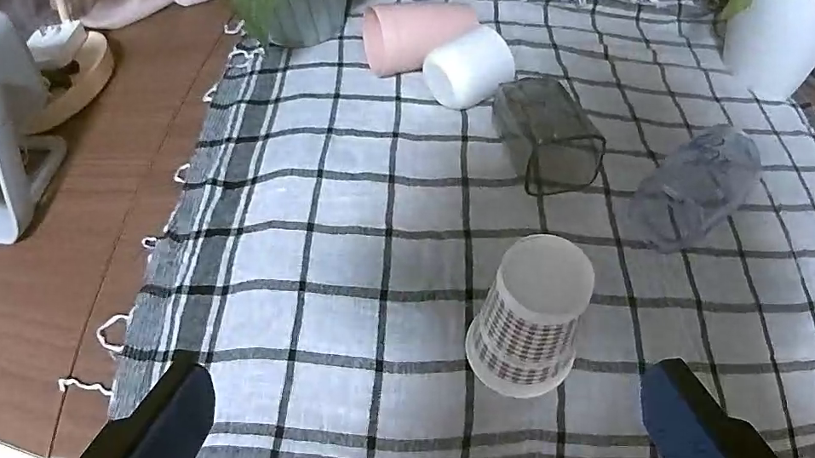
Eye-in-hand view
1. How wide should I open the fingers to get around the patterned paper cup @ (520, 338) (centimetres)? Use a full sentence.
The breadth of the patterned paper cup @ (520, 338) is about 5.3 cm.
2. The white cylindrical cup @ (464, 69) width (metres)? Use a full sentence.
The real width of the white cylindrical cup @ (464, 69) is roughly 0.082 m.
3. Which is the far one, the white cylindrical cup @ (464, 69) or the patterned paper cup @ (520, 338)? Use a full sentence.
Ranking the white cylindrical cup @ (464, 69) and the patterned paper cup @ (520, 338) by depth, the farther comes out as the white cylindrical cup.
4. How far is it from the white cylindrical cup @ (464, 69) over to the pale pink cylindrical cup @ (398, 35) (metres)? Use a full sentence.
Measured point to point, the white cylindrical cup @ (464, 69) and the pale pink cylindrical cup @ (398, 35) are 0.076 m apart.
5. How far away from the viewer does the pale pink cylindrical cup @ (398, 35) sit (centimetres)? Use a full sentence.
From the viewpoint of this photo, the pale pink cylindrical cup @ (398, 35) is 47.0 cm away.
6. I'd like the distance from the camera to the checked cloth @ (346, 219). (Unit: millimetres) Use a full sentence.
The distance from the camera to the checked cloth @ (346, 219) is 405 mm.
